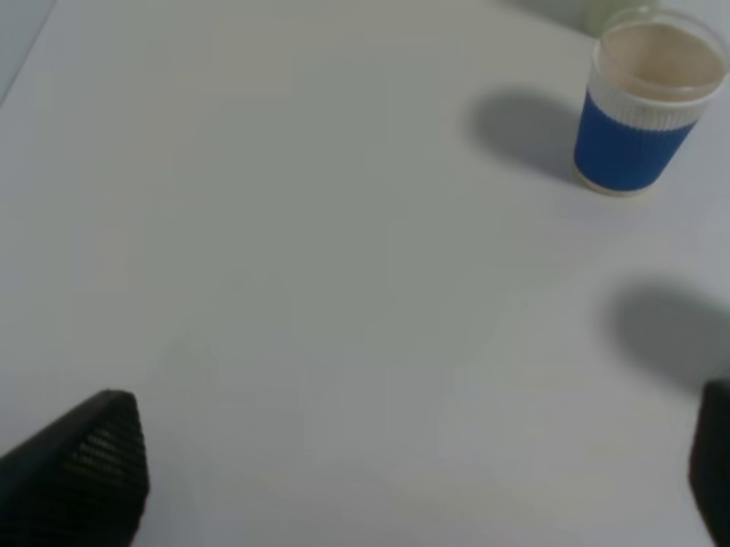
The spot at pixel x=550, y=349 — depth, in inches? 14.6 in
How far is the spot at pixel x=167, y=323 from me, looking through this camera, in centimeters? 38.3 cm
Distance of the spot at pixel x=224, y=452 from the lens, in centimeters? 33.5 cm
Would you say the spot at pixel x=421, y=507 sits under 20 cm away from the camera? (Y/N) N
